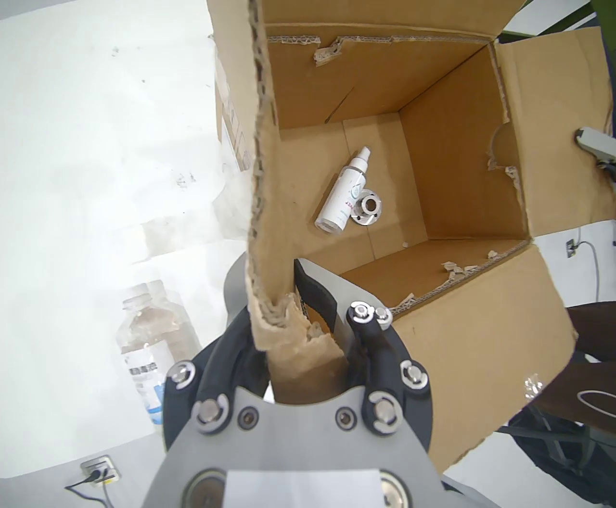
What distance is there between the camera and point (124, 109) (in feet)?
0.905

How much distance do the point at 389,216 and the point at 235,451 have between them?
38.3cm

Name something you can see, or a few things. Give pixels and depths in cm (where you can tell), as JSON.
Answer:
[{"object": "small round metal flange", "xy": [367, 207], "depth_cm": 35.9}, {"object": "clear plastic bottle", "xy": [148, 336]}, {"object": "white spray bottle", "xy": [344, 191], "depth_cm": 31.7}]

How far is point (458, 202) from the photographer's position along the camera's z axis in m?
0.333

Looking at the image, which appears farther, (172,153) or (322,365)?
(172,153)

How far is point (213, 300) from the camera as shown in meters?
0.316

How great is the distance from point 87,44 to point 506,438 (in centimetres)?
215.7

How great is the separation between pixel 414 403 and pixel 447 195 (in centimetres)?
36.5

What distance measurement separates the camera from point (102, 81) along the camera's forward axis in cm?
26.6

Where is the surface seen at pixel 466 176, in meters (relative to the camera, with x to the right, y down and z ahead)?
(0.230, -0.110, 0.307)

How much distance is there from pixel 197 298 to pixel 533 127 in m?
0.455

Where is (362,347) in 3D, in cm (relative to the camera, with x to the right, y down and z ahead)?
(2.3, 3.3, 8.3)

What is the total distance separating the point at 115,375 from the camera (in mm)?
285

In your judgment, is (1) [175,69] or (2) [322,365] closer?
(2) [322,365]

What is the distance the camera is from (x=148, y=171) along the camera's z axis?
0.288m

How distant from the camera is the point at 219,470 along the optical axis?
0.051 m

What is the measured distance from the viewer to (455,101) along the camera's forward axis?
0.283 m

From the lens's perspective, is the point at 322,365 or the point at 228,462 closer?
the point at 228,462
